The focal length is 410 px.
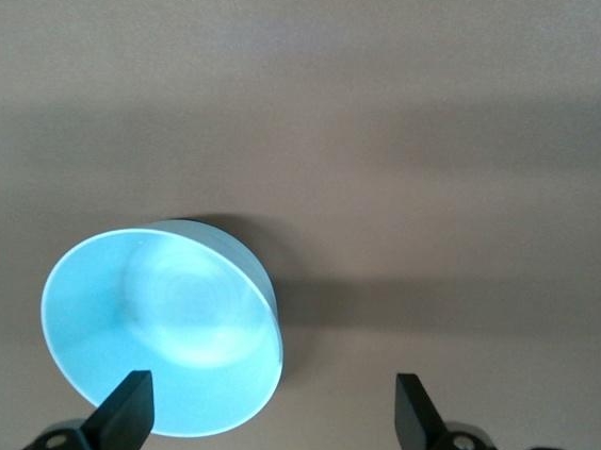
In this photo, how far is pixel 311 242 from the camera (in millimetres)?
215

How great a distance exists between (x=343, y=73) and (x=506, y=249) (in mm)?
117

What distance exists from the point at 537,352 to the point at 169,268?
0.681 ft

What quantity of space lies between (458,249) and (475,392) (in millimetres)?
91

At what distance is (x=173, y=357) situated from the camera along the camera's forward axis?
24.8 centimetres

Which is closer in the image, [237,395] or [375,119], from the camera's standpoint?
[375,119]

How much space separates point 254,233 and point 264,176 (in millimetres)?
32

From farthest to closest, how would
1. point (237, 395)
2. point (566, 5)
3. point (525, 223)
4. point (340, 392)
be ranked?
point (340, 392), point (237, 395), point (525, 223), point (566, 5)

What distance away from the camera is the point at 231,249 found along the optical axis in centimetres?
19.4

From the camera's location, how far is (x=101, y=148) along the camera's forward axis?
0.696ft

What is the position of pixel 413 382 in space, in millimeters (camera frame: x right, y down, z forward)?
(38, 53, 136)

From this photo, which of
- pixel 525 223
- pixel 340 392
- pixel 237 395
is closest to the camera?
pixel 525 223

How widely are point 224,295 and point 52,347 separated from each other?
0.088 meters

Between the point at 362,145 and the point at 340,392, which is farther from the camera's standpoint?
the point at 340,392

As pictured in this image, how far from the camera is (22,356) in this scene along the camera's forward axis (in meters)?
0.266

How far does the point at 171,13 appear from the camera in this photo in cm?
18.6

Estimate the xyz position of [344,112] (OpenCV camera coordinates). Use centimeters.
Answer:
(2.1, -5.2, 19.2)

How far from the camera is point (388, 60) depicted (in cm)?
18.2

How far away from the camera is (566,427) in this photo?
233mm

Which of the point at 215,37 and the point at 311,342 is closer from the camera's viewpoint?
the point at 215,37

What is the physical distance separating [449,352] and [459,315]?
0.024 m

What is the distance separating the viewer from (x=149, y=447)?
11.05 inches

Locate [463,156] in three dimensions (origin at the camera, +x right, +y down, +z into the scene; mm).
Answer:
(76, -32, 192)
